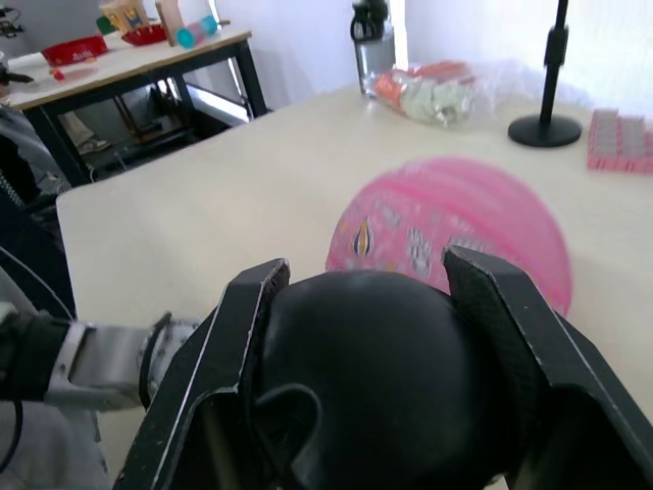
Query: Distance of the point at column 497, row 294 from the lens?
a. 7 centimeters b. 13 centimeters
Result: a
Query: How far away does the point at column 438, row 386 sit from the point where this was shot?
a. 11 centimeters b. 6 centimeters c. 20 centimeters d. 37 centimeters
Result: b
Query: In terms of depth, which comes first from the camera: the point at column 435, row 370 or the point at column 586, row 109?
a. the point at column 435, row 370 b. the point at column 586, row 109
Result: a
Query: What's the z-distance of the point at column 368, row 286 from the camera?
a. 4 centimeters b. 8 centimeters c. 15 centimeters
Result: b
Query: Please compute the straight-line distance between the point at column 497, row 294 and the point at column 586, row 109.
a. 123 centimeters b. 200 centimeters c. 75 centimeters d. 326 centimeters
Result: c
